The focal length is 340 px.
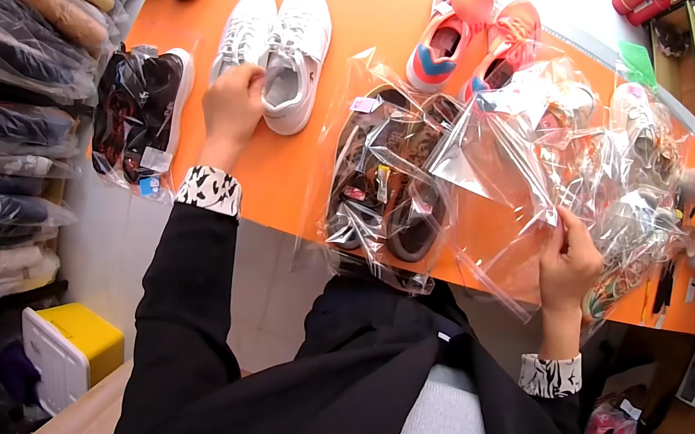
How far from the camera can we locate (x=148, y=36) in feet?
1.928

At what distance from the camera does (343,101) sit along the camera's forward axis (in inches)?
23.10

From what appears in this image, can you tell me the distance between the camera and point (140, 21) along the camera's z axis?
22.88 inches

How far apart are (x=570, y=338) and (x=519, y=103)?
371 mm

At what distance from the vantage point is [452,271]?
615 mm

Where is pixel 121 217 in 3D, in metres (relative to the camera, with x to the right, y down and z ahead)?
(-1.158, 0.026, 1.459)

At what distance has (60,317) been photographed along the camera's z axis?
114.8 cm

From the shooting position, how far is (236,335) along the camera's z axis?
4.846ft

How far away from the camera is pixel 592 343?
5.578 ft

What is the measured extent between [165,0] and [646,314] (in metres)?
1.475

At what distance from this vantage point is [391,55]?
1.902 ft

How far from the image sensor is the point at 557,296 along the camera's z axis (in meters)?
0.325

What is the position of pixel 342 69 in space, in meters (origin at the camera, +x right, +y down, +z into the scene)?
(-0.009, -0.273, 0.587)

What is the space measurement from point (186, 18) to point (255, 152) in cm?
35.9

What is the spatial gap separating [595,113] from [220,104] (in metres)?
0.705

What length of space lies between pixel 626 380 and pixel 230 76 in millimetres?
1939

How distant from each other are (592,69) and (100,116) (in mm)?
1099

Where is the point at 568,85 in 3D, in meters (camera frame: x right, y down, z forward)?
(0.413, -0.236, 0.498)
